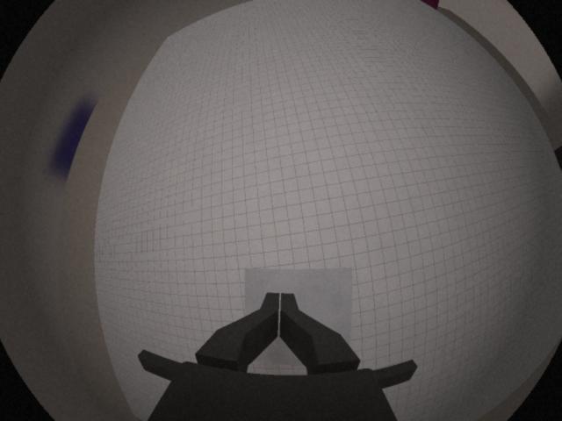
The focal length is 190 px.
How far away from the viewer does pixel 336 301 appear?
0.155 metres

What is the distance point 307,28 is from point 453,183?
392 millimetres

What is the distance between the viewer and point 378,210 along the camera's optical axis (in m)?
0.169

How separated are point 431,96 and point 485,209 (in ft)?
0.562

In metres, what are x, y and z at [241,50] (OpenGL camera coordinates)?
(-0.080, 0.319, -0.284)

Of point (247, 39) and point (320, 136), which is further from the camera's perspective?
point (247, 39)

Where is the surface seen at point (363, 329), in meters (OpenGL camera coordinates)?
(0.078, -0.112, -0.146)

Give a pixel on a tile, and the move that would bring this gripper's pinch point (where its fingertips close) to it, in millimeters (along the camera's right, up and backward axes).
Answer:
(312, 296), offset (29, -15, -45)

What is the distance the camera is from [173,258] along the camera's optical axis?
0.204 m

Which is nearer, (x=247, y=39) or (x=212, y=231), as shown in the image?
(x=212, y=231)

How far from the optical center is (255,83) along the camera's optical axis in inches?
9.59

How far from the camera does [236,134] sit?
22.5 cm

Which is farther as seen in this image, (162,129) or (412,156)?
(162,129)

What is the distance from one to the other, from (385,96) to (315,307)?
0.265m

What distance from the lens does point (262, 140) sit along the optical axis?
0.214m

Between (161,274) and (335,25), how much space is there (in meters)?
0.545

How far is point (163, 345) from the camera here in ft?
0.590

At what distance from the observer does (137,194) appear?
24.5 centimetres
